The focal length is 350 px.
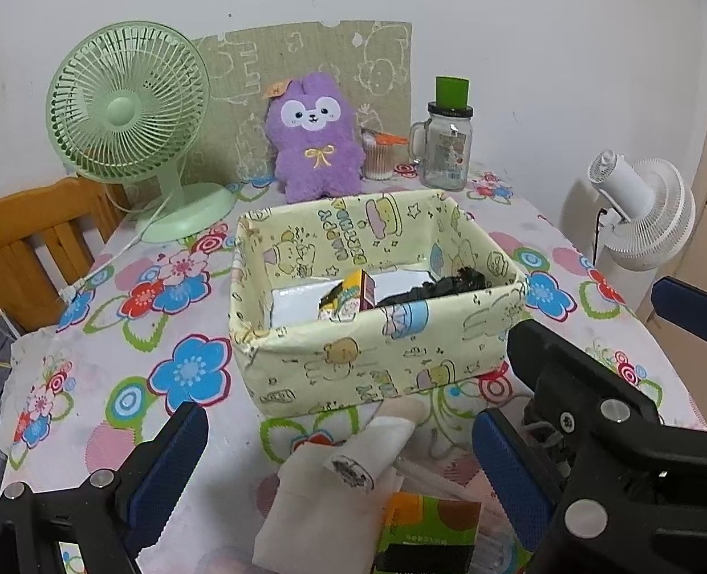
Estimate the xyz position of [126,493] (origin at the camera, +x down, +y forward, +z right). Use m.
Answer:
(0.048, 0.059, -0.053)

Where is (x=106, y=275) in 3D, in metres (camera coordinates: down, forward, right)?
(-0.021, 0.403, -0.343)

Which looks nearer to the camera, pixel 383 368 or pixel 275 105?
pixel 383 368

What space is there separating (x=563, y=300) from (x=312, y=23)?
55.4 cm

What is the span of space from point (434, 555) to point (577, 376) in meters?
0.140

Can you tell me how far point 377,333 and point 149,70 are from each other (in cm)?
37.3

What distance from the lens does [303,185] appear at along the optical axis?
500 mm

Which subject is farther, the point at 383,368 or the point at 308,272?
the point at 308,272

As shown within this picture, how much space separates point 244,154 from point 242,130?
0.154 ft

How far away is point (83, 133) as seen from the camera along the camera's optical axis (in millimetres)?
297

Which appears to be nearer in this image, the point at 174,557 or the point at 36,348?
the point at 174,557

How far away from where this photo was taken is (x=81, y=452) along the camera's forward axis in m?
0.209

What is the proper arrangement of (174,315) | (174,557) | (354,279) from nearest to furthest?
1. (174,557)
2. (354,279)
3. (174,315)

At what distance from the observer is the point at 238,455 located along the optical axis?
0.738 feet

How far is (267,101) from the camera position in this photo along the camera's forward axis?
0.534 m

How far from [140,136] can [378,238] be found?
12.01 inches

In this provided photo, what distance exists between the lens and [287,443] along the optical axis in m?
0.235

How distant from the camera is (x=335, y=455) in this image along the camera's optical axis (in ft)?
0.601

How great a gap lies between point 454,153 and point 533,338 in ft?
1.603

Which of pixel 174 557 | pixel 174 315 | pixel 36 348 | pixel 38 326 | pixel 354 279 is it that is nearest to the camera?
pixel 174 557

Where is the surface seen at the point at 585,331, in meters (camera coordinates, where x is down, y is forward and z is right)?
(0.043, 0.308, 0.245)

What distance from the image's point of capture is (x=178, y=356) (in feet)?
0.975

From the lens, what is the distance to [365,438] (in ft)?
0.651
